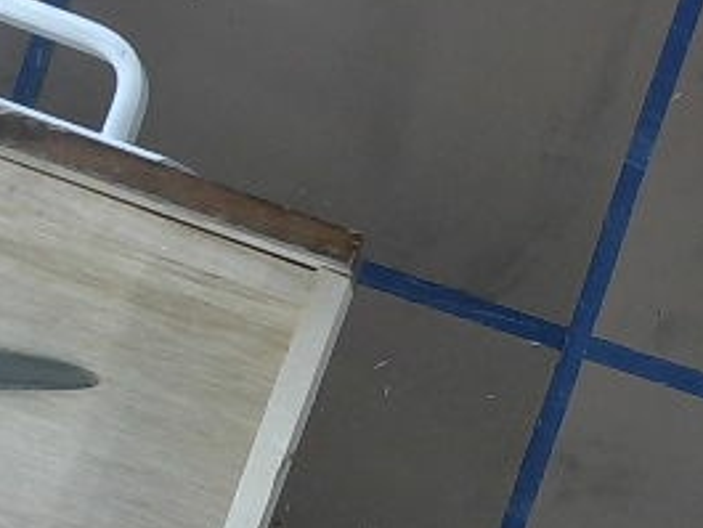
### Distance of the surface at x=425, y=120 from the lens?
Close to 0.503 m.

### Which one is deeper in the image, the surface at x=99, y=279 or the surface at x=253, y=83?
The surface at x=253, y=83 is the farther one.

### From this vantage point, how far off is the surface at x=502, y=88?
Close to 0.502 m.

